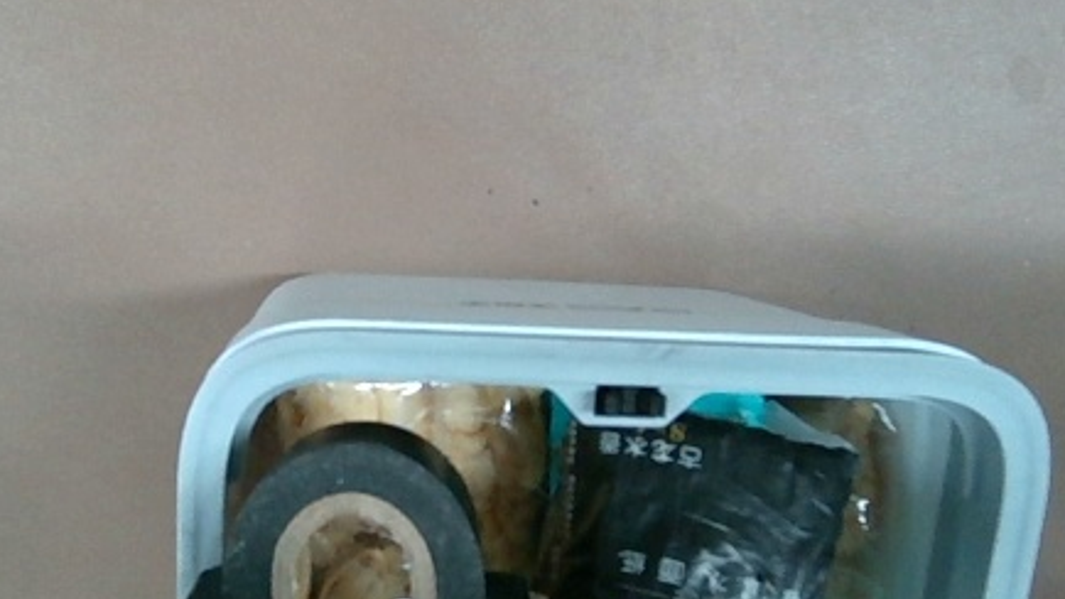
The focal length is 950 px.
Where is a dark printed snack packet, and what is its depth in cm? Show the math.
Pixel: (720, 516)
Opposite edges: (595, 556), (828, 569)
Span in pixels = √((828 − 595)² + (569 − 556)²) = 233 px
Actual span ≈ 4.2 cm
Depth = focal length × actual span ÷ span in pixels = 950 × 4.2 ÷ 233 = 17.1 cm
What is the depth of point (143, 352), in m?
0.269
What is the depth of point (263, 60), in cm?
26.0
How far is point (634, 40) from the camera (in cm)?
26.6
